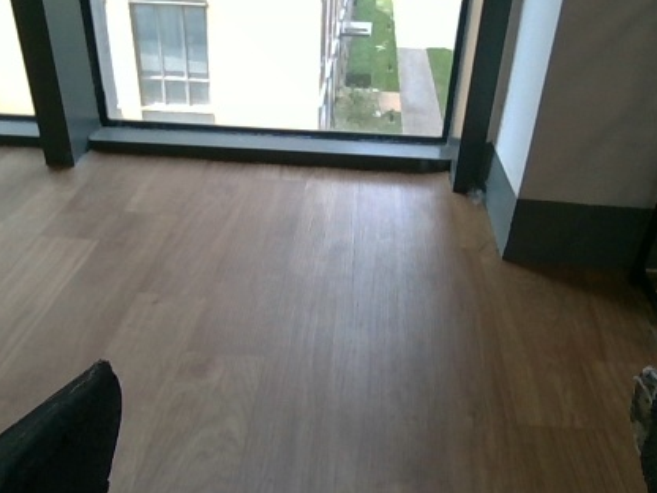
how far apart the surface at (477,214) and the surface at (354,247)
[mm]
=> 274 millimeters
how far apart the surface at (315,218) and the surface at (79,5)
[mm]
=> 711 millimeters
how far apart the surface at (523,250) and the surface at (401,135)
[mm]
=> 519 millimeters
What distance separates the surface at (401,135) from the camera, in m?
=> 1.503 meters
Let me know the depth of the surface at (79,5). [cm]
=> 133.4 centimeters
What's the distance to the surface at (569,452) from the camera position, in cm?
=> 70.0 centimeters
